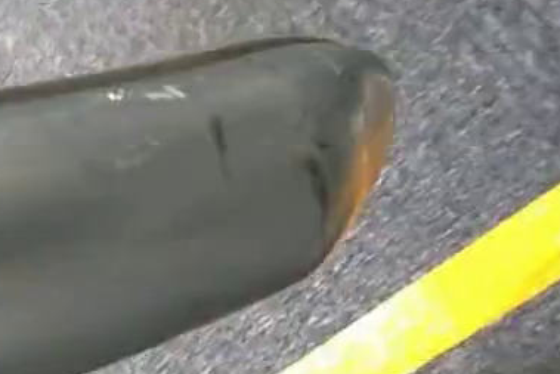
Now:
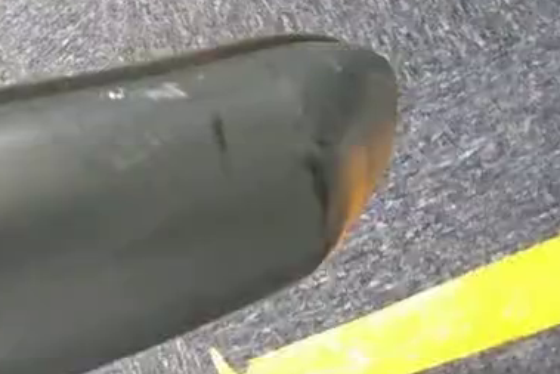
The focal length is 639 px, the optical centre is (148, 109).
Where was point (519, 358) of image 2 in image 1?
[450, 369]
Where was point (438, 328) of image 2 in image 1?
[375, 354]
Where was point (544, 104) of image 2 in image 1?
[433, 130]
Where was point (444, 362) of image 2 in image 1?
out of view
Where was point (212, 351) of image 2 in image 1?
out of view
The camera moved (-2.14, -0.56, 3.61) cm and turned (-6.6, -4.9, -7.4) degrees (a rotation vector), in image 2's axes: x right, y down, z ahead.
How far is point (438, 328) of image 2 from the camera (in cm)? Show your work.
In image 1: (375, 354)
Lens distortion: small
Corrected for the turn = (375, 354) rotated by (6.6, 4.9, 7.4) degrees = (399, 309)
Disparity in x = 399 - 438 = -39 px
Pixels from centre = 399 - 148 = 251 px
Depth = (focal length × move right - pixels from centre × move ahead) / disparity = (639 × (-2.14) - 251 × 3.61) / (-39) = (-1367.46 - 906.11) / (-39) = -2273.57 / (-39) = 58.3 cm
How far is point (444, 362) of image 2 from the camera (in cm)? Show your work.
In image 1: out of view, so can't triangulate
Depth by eye ≈ 56.8 cm
